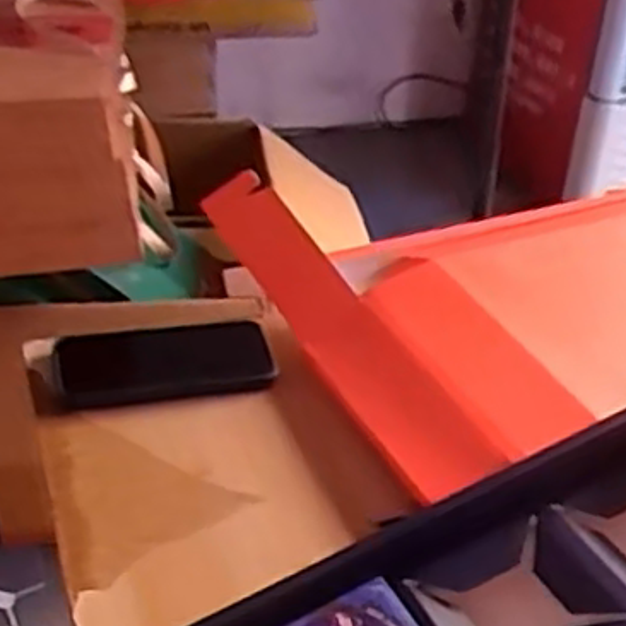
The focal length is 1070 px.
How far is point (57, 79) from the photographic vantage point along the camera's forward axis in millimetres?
1212

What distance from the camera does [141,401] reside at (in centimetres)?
77.7

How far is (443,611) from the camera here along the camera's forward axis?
56.4cm

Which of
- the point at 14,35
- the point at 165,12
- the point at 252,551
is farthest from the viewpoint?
the point at 165,12

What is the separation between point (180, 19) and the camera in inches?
79.02

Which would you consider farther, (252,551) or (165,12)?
(165,12)

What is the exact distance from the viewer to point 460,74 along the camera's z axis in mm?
2653

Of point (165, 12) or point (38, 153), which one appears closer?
point (38, 153)

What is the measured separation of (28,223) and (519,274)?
0.631 meters

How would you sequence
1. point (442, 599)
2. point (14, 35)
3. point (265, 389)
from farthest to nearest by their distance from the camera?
point (14, 35) → point (265, 389) → point (442, 599)

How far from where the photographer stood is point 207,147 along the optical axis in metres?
1.768

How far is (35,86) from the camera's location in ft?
3.928

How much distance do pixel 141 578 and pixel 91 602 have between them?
3.2cm

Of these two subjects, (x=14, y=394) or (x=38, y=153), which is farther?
(x=14, y=394)

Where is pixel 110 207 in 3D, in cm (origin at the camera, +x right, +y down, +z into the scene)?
(-22.3, -11.3, 124.8)

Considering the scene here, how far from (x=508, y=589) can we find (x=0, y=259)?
88.1 centimetres

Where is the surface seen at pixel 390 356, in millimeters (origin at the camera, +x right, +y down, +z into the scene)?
(57, 32, 776)

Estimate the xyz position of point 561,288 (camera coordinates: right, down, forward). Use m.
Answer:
(0.201, -0.020, 0.858)

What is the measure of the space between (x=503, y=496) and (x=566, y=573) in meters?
0.056

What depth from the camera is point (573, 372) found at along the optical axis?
84.1 cm

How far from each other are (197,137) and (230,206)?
92.8cm

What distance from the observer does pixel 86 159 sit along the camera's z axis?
1199mm

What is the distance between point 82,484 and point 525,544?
30.2 centimetres
